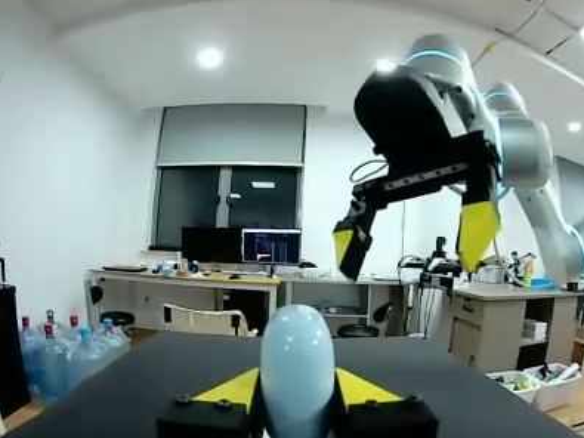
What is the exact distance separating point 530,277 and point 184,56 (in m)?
3.216

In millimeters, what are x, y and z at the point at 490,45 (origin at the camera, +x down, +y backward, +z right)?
(-1276, -1613, 1365)

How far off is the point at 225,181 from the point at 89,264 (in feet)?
5.256

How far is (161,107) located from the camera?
309.6 cm

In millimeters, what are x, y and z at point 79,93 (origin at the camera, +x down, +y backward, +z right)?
(-1102, -2007, -1762)

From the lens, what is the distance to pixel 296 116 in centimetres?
316.5

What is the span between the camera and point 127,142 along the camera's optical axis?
292.8 cm

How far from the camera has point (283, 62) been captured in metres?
2.326

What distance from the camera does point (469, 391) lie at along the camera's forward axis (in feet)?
1.241

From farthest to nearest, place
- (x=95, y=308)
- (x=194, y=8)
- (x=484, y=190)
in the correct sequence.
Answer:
(x=95, y=308) → (x=194, y=8) → (x=484, y=190)

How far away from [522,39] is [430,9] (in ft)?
2.465

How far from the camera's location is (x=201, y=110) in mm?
3179

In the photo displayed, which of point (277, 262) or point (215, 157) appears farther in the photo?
point (215, 157)

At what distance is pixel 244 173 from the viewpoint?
3.211m

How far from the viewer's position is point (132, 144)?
3019 mm

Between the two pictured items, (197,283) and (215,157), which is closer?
(197,283)

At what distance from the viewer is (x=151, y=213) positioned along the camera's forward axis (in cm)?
306.5

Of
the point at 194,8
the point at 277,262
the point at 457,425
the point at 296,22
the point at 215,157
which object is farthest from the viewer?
the point at 215,157

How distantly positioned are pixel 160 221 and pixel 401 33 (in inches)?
113.08

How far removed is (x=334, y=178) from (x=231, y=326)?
6.614 ft

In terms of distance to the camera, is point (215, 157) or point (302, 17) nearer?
point (302, 17)

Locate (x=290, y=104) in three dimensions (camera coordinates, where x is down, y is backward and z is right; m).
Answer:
(-1.213, -3.135, -0.018)

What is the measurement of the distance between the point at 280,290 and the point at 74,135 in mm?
2227
